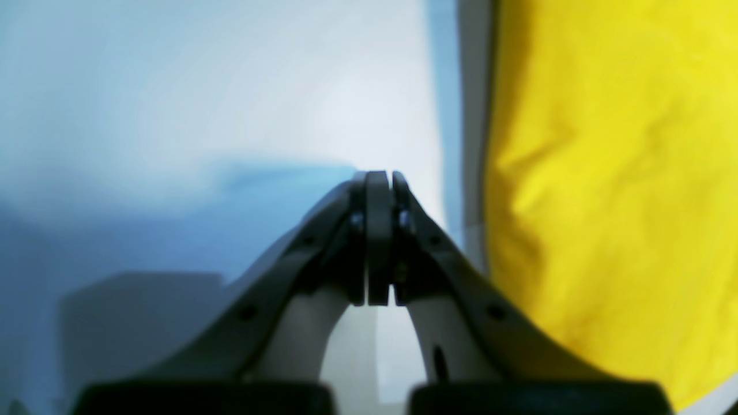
How big is the depth gap between pixel (660, 123) and pixel (492, 97)?
Around 0.020 m

Are the camera and pixel (556, 161) less than 0.3 m apart?
Yep

Tell me the distance from the camera to the shirt at (611, 173).
Around 0.145 m

How far apart are the shirt at (611, 173) and pixel (435, 57) in real space, point to point?
Around 0.099 m

What's the distance to pixel (581, 89) from the camera position?
Around 0.139 m

How far is pixel (426, 82) away from pixel (556, 161)?
Around 0.066 m

